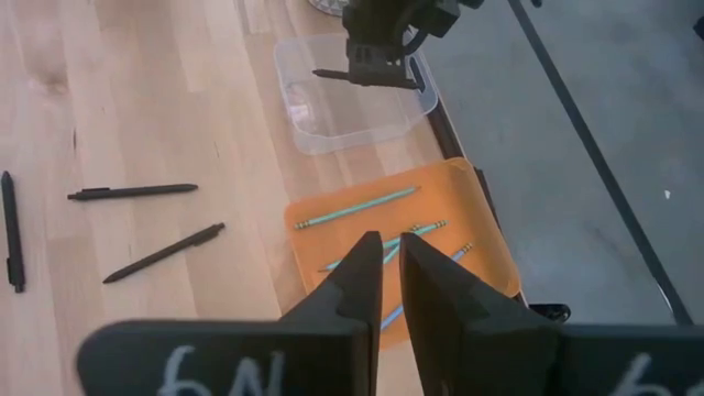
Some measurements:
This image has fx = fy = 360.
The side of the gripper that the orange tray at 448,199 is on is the right.
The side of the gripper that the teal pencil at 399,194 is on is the right.
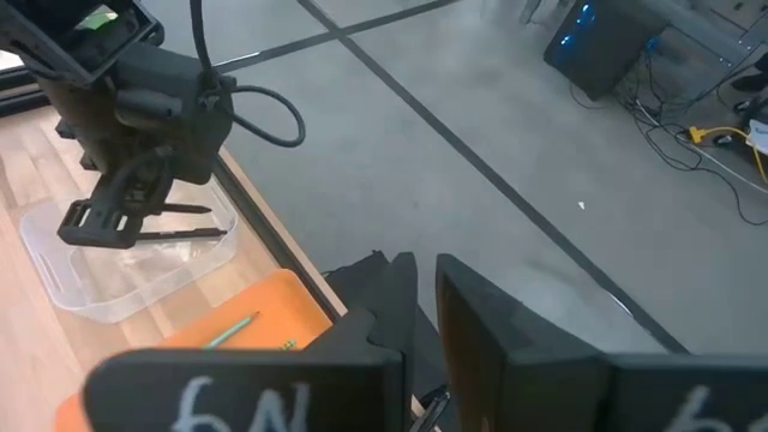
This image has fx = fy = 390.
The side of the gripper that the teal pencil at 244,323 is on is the left.
